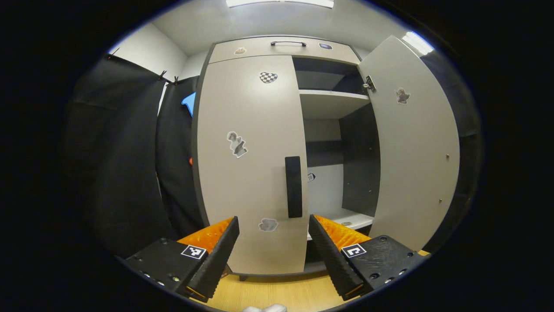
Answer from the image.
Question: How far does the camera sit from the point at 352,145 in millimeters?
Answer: 485 mm.

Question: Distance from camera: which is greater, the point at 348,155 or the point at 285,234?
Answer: The point at 348,155.

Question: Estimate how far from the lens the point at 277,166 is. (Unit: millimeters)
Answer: 295 mm.

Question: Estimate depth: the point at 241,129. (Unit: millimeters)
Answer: 294 mm.

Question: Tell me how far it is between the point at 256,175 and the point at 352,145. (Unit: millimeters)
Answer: 401 mm.

